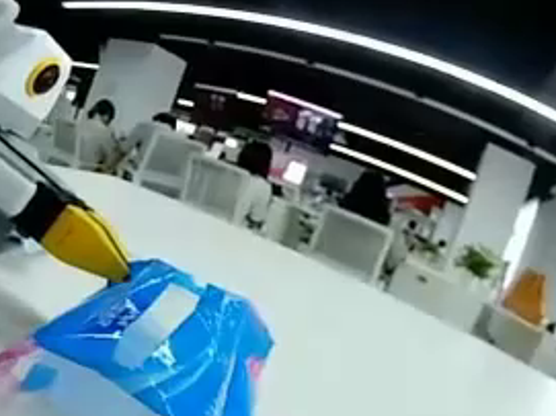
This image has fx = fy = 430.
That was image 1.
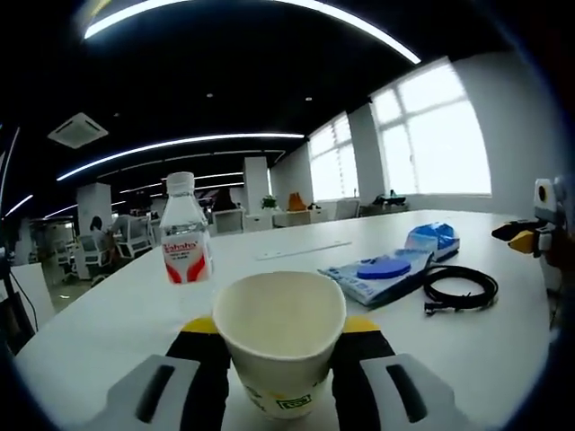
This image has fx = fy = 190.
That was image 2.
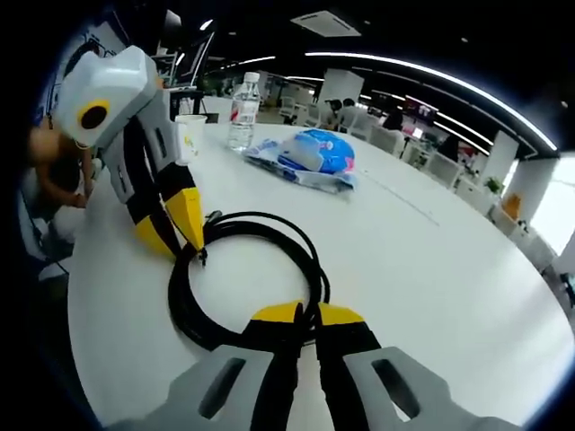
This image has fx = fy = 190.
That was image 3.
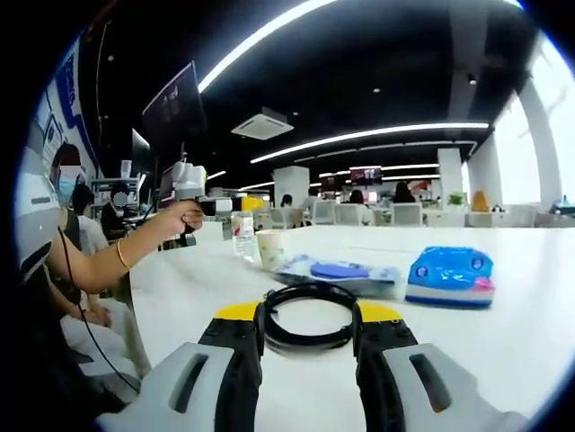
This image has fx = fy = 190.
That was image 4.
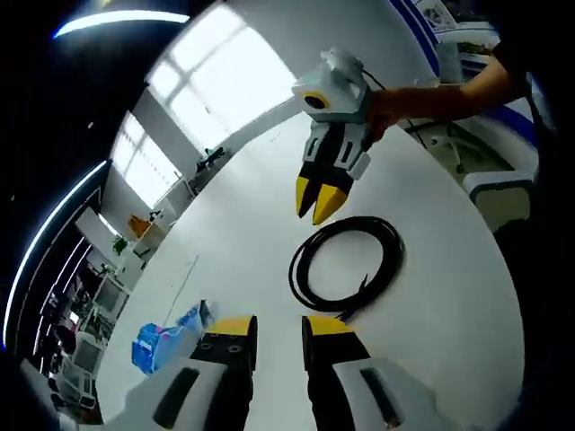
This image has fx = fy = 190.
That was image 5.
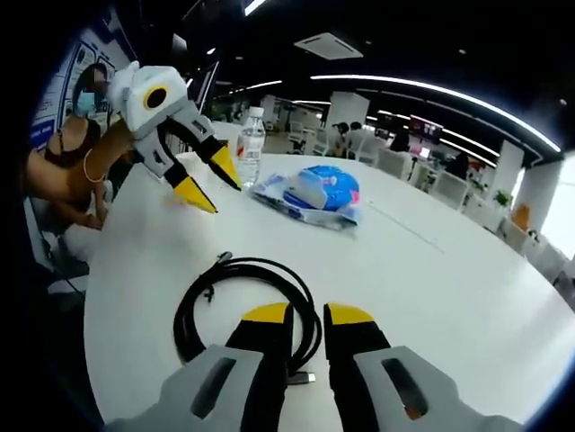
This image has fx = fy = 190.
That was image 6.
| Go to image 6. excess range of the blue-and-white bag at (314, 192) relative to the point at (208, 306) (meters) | 0.2 |
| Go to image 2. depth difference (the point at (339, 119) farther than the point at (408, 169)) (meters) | 1.3 |
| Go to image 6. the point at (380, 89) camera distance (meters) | 3.9 |
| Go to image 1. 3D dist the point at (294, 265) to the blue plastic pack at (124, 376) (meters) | 0.7 |
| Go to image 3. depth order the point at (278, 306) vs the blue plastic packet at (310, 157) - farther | blue plastic packet at (310, 157) |
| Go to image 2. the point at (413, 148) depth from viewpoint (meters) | 2.1 |
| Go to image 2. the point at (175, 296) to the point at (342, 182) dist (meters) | 4.1 |
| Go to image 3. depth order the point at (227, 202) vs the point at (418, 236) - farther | point at (418, 236) |
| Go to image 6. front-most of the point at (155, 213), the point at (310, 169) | point at (155, 213) |
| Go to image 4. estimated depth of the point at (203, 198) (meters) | 0.3 |
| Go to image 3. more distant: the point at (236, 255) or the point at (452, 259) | point at (452, 259) |
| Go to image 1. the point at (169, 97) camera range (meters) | 5.0 |
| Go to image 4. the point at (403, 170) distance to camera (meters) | 4.9 |
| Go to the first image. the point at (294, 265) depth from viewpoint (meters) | 0.8 |
